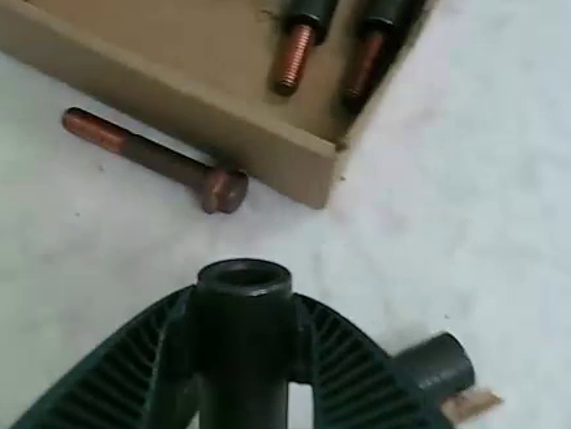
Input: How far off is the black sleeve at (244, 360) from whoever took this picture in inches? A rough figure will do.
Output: approximately 5 inches
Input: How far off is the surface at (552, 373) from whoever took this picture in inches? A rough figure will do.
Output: approximately 8 inches
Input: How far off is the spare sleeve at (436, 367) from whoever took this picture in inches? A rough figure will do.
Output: approximately 7 inches
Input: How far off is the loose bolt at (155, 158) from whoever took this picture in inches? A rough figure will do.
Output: approximately 8 inches
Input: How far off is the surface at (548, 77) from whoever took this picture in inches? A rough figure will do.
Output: approximately 10 inches
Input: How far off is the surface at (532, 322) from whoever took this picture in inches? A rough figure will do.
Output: approximately 8 inches
